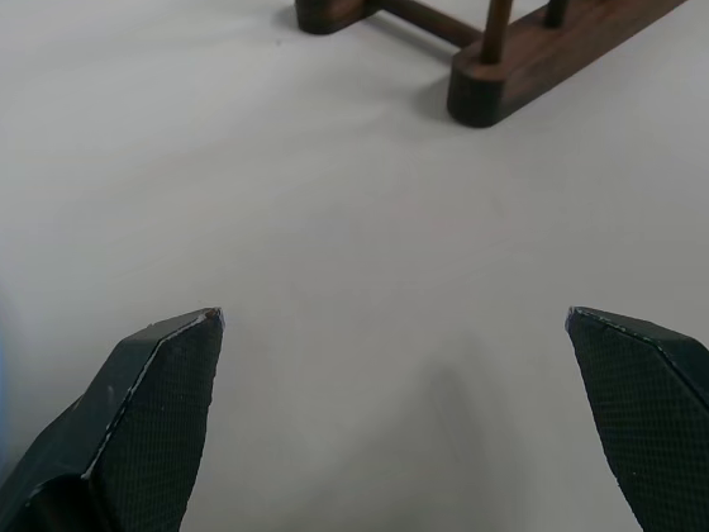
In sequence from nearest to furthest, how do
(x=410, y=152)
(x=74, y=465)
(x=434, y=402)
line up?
(x=74, y=465), (x=434, y=402), (x=410, y=152)

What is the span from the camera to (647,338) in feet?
0.250

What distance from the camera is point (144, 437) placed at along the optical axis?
2.57 inches

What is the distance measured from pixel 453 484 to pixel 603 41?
0.214 meters

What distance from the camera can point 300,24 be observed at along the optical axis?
0.838 ft

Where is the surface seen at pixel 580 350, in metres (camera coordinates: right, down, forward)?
(0.045, 0.017, 0.099)

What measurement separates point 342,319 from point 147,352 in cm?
7.6

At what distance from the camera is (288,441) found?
0.387 ft

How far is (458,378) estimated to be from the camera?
13.1 cm

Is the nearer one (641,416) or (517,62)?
(641,416)

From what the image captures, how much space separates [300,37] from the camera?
0.827ft

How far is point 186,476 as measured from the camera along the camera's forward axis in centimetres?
7.8

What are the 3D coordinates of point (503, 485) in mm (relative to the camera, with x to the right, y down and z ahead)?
(33, 49, 110)

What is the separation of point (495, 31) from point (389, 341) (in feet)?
0.428

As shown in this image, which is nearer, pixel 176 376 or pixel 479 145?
pixel 176 376

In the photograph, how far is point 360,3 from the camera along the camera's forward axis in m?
0.254

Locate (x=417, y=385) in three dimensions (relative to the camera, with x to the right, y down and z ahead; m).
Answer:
(0.016, 0.031, 0.130)

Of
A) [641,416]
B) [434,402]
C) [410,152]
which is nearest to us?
[641,416]

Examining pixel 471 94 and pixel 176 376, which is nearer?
pixel 176 376

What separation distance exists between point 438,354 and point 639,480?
2.49 inches

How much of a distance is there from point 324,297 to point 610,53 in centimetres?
18.9

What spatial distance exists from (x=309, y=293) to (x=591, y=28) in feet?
0.586

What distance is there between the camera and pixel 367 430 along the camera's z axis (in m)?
0.122
